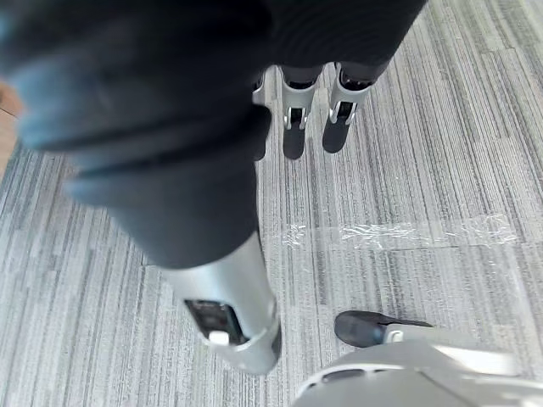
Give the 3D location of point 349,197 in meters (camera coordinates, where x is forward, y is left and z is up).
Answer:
(0.605, -0.204, 0.037)

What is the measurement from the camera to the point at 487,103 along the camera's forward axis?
56.4cm

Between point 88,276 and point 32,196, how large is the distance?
520 mm

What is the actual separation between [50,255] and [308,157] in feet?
3.02

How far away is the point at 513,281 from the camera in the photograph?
46.2cm

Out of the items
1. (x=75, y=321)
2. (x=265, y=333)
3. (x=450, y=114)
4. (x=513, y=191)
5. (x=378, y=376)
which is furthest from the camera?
(x=75, y=321)

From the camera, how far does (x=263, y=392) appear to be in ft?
1.81

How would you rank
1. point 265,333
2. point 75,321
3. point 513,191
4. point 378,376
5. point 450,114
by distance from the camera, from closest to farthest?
point 265,333
point 378,376
point 513,191
point 450,114
point 75,321

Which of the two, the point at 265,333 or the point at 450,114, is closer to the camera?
the point at 265,333

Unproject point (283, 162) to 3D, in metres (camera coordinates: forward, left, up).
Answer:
(0.689, -0.057, 0.136)

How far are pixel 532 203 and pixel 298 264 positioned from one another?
472 millimetres

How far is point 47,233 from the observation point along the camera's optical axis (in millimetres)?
928

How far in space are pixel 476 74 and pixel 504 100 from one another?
0.09 meters

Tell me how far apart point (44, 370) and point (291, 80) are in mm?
1051

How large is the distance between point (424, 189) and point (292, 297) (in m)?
0.37

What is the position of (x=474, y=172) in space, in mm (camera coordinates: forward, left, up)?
(533, -442, 84)

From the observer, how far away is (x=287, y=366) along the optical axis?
550 mm

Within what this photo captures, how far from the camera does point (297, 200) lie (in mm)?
646

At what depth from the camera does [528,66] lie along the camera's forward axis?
1.827 ft

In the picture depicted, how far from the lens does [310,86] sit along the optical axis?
13.5 centimetres

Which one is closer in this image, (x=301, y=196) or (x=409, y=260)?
(x=409, y=260)

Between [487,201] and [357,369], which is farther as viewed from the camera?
[487,201]

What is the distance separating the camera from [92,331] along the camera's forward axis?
2.409ft
